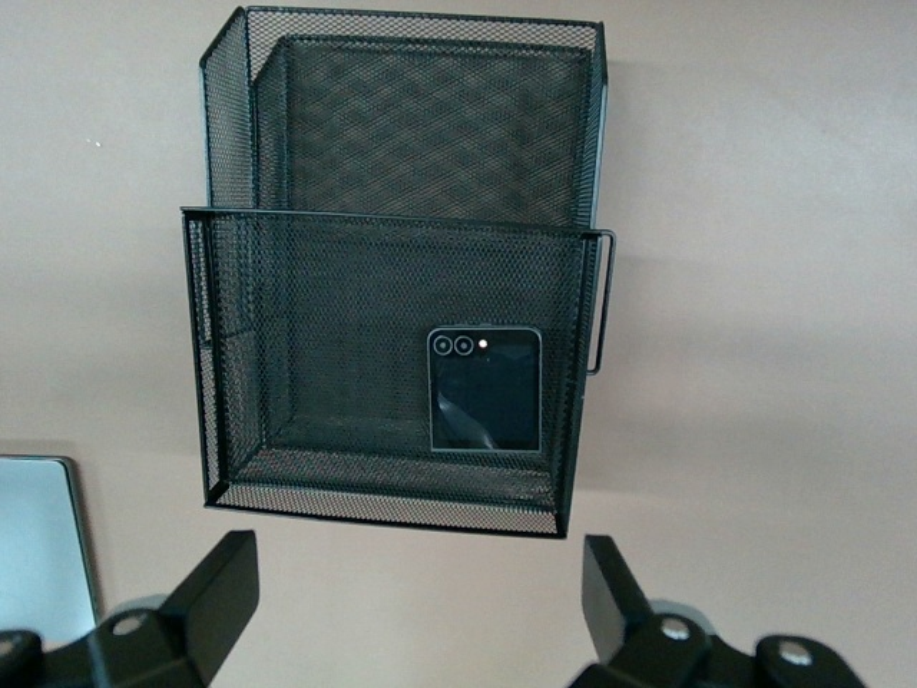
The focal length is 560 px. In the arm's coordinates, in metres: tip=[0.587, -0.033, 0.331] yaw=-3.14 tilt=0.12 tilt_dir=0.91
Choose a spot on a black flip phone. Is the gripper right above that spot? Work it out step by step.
Black flip phone: at (485, 366)
Going straight down, the gripper lands at: (465, 376)
Offset right in the picture ≈ 0.012 m
Offset up in the picture ≈ 0.007 m
Picture right, in the arm's axes = (cos(yaw), sin(yaw)) = (cos(-3.14), sin(-3.14)) = (-1.000, -0.002)
Picture up, in the arm's axes = (-sin(yaw), cos(yaw)) = (0.002, -1.000)
Move = offset right × picture right + offset up × picture up = 0.012 × (-1.000, -0.002) + 0.007 × (0.002, -1.000) = (-0.012, -0.007) m
New position = tip + move = (0.587, -0.033) + (-0.012, -0.007) = (0.575, -0.040) m
Distance to move = √((-0.012)² + (-0.007)²) = 0.014 m
Lined up (within 0.02 m)? 0.014 < 0.02, so yes
